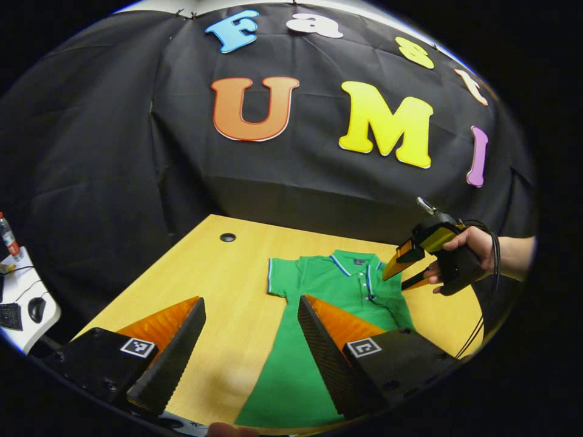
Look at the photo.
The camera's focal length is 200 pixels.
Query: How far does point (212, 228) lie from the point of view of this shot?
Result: 26.4 inches
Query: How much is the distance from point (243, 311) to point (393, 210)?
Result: 24.7 inches
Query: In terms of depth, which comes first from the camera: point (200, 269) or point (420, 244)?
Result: point (420, 244)
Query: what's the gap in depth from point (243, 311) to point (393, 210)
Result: 11.8 inches
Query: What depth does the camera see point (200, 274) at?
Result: 17.5 inches
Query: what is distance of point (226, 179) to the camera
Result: 26.6 inches
